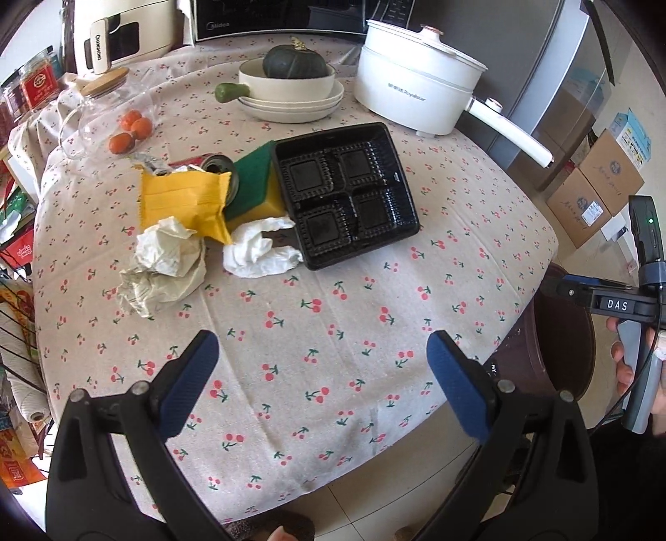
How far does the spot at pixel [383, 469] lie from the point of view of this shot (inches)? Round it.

~15 in

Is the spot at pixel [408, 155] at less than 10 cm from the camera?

no

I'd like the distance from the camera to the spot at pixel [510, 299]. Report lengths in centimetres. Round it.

~23 cm

